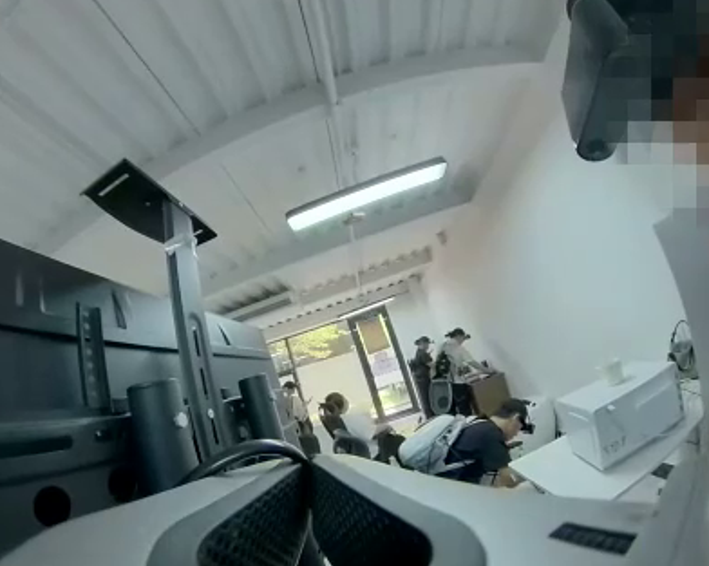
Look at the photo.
**the spot at pixel (299,174) further than 1 m from cam
(Y/N)**
Y

**Is the spot at pixel (113,451) or the spot at pixel (487,102) the nearer one?**
spot at pixel (113,451)

**From where this photo was taken, how far away is the spot at pixel (349,364) (meters)? Digits only.**
4.75

**How far back from the lens is the spot at pixel (190,116) (meters)? Digits only.**
1.28

**distance camera the spot at pixel (357,358)
Use meters. Digits only.**
4.79

